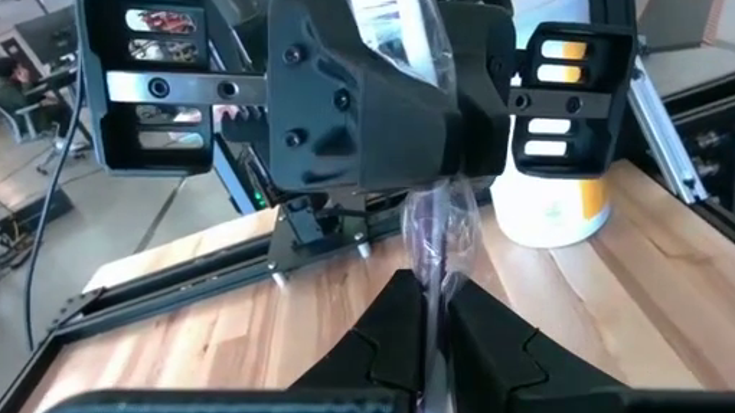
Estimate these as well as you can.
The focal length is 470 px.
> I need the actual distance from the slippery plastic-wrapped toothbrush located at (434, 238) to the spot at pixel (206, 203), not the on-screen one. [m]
The slippery plastic-wrapped toothbrush located at (434, 238) and the spot at pixel (206, 203) sit about 3.217 m from each other.
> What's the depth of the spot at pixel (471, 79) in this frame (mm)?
In this image, the depth of the spot at pixel (471, 79) is roughly 135 mm.
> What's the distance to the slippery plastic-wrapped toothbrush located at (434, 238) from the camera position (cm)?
In camera coordinates, the slippery plastic-wrapped toothbrush located at (434, 238) has a depth of 9.8 cm.
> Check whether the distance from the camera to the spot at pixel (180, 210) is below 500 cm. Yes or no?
Yes
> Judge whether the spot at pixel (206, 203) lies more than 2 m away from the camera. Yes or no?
Yes
